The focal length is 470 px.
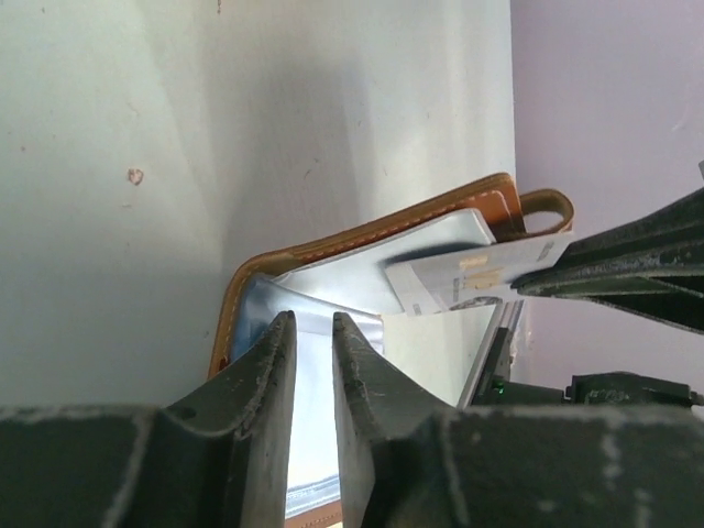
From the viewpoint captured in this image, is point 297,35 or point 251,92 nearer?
point 251,92

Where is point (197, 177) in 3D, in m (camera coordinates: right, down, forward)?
(-0.040, -0.022, 0.119)

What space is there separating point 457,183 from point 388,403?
288 mm

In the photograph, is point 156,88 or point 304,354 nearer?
point 156,88

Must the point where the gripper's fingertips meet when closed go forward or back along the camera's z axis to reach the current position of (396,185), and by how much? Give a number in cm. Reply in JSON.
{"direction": "forward", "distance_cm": 9.4}

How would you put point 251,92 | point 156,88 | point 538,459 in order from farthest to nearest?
point 251,92 → point 156,88 → point 538,459

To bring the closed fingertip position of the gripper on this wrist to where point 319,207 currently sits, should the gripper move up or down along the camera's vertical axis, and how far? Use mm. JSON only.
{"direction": "up", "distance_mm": 39}

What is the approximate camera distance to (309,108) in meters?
0.166

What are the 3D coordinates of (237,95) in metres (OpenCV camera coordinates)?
(-0.033, -0.048, 0.132)

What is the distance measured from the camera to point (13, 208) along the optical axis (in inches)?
3.14

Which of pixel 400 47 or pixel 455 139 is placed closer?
pixel 400 47

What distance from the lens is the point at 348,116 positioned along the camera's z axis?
0.632 feet

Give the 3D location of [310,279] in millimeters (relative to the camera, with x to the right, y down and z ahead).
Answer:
(-13, 5, 149)

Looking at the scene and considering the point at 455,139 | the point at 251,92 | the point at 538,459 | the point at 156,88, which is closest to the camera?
the point at 538,459

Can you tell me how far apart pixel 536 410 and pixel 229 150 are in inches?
4.50

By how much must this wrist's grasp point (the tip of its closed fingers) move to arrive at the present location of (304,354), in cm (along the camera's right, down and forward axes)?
(-0.4, 1.4, 1.7)

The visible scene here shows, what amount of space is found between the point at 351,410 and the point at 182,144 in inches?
3.07

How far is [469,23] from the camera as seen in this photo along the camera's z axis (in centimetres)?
35.7

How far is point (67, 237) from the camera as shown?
89mm

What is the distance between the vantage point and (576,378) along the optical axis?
16.63 inches

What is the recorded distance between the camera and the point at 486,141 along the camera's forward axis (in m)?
0.430

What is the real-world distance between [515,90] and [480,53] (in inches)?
9.41

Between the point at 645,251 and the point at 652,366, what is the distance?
648mm

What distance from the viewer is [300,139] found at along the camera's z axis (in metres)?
0.162

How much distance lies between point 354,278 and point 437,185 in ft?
0.550

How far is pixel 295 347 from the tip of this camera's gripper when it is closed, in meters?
0.010

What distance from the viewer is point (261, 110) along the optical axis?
0.142 m
